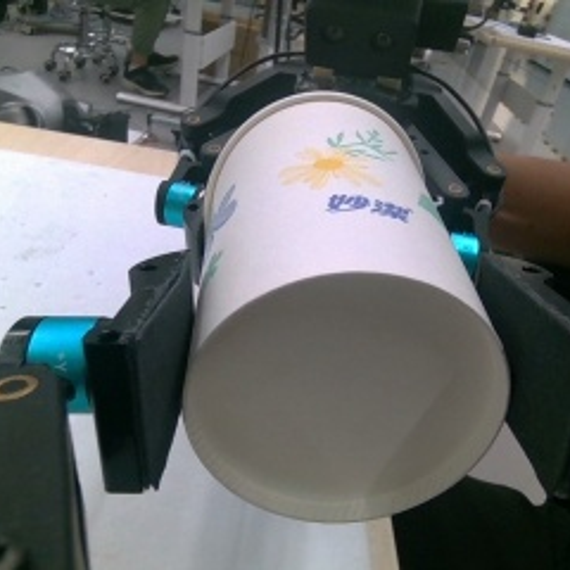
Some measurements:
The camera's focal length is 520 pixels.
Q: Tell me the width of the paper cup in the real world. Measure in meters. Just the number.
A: 0.049
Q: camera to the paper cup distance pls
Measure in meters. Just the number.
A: 0.084
